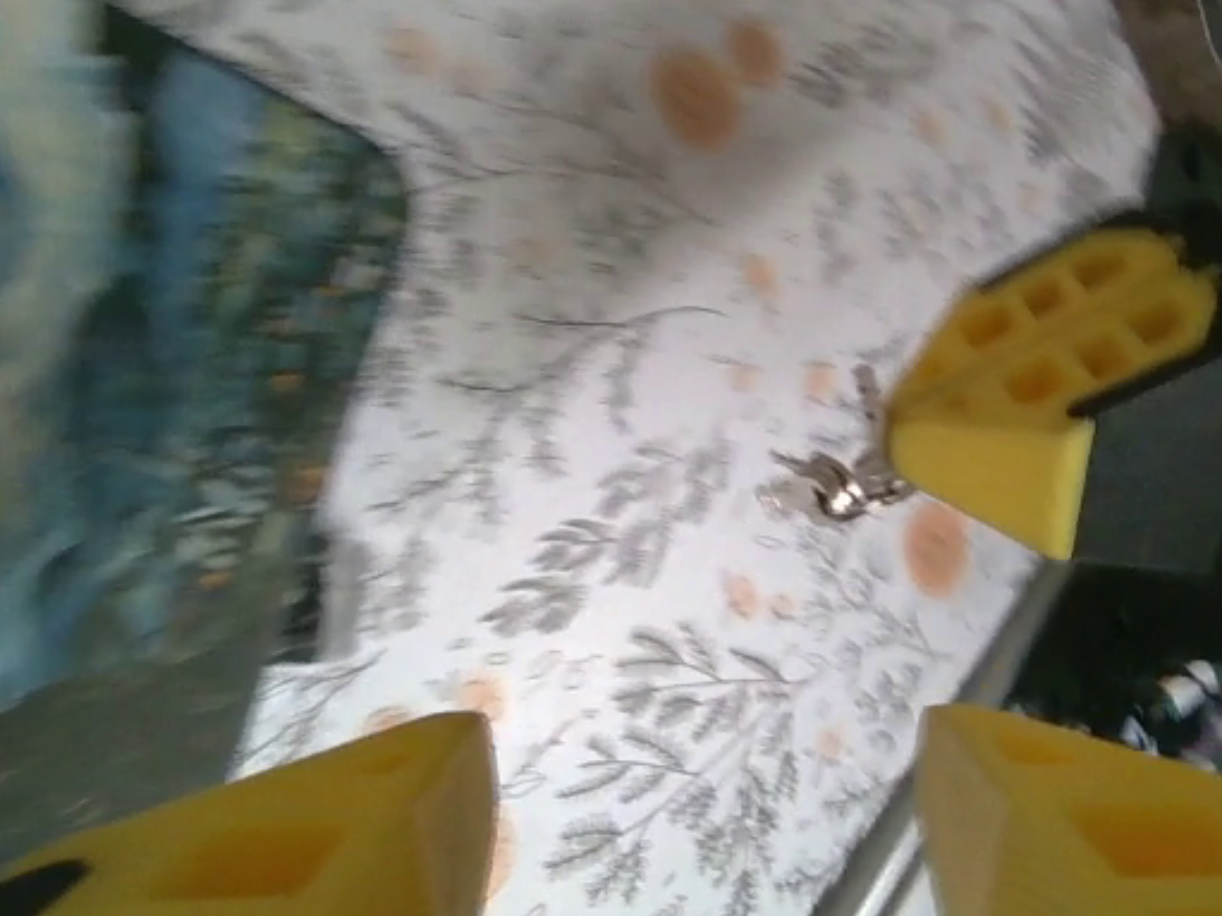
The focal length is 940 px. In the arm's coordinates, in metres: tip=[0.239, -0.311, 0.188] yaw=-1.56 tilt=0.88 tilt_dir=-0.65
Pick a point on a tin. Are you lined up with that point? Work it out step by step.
Tin: at (135, 312)
Where the gripper would land if lowered straight down: (324, 667)
Error right in the picture ≈ -0.047 m
Error up in the picture ≈ 0.062 m
Picture right, in the arm's axes = (cos(yaw), sin(yaw)) = (cos(-1.56), sin(-1.56)) = (0.011, -1.000)
Picture up, in the arm's axes = (-sin(yaw), cos(yaw)) = (1.000, 0.011)
Move = error right · picture right + error up · picture up = -0.047 · (0.011, -1.000) + 0.062 · (1.000, 0.011) = (0.061, 0.048) m
Goal = tip + move = (0.239, -0.311) + (0.061, 0.048) = (0.300, -0.263) m
Length of the move = √(0.061² + 0.048²) = 0.078 m
Lined up (within 0.02 m)? 0.078 ≥ 0.02, so no
